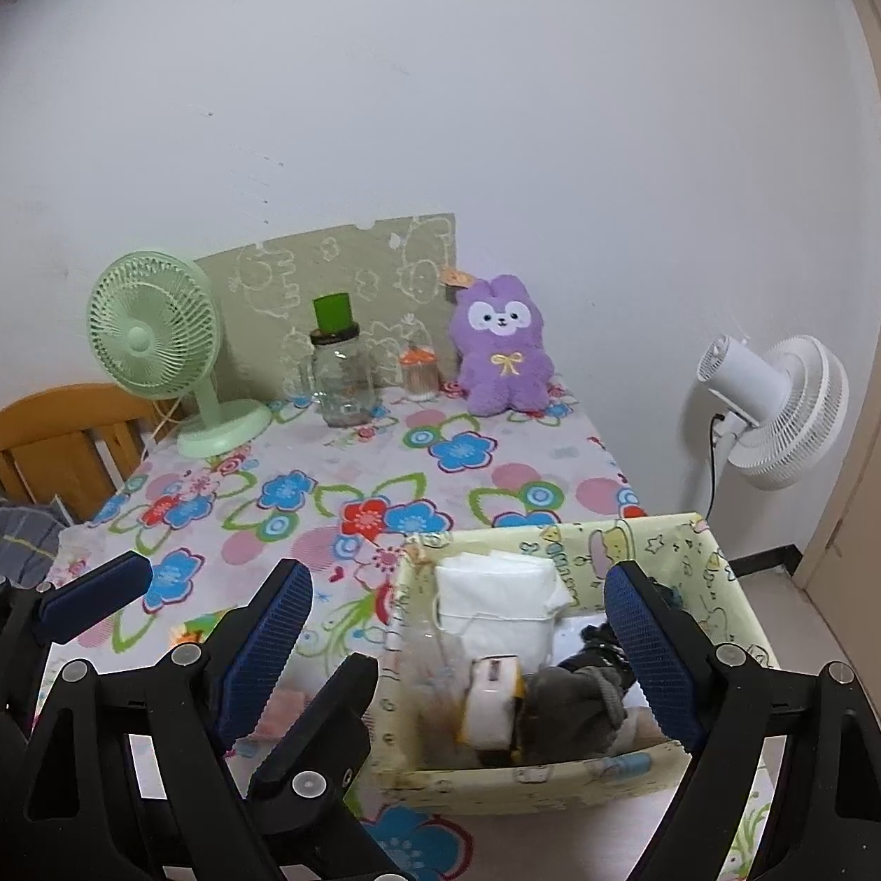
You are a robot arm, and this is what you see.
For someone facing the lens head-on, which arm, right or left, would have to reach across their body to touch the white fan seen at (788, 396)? right
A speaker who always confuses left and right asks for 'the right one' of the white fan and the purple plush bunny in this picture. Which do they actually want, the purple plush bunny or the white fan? the purple plush bunny
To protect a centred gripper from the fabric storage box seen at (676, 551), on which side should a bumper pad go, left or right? right
